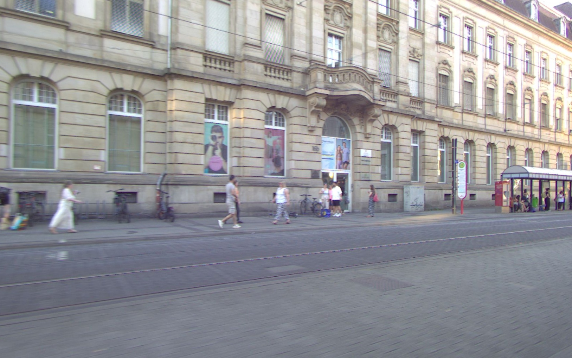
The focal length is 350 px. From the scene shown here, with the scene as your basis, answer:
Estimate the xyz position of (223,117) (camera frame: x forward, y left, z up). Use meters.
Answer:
(17.23, 3.16, 2.95)

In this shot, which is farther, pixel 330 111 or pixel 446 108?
pixel 446 108

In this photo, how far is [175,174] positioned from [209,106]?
12.3 ft

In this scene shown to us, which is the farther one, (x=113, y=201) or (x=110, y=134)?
(x=110, y=134)

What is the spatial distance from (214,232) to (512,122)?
3374cm

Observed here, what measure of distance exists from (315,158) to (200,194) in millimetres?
6984

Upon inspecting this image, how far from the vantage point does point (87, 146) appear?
46.1ft

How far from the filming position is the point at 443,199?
27093 millimetres

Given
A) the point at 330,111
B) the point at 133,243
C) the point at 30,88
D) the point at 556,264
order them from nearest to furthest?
the point at 556,264 < the point at 133,243 < the point at 30,88 < the point at 330,111

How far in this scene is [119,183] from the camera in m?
14.4

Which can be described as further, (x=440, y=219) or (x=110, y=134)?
(x=440, y=219)

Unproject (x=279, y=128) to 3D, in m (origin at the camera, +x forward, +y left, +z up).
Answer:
(18.74, 0.37, 2.63)

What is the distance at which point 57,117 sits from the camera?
13466mm

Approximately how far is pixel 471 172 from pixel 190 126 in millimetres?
24604

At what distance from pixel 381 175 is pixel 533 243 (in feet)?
53.3

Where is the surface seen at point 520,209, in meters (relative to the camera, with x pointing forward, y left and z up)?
(22.74, -14.86, -1.86)

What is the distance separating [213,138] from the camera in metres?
17.0

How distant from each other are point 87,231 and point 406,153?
20040 mm

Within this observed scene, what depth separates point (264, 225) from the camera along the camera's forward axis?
11.7 meters

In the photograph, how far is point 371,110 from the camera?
68.5 feet

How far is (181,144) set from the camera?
15532 mm

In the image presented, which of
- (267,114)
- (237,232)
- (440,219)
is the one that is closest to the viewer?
(237,232)

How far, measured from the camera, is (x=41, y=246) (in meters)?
7.73
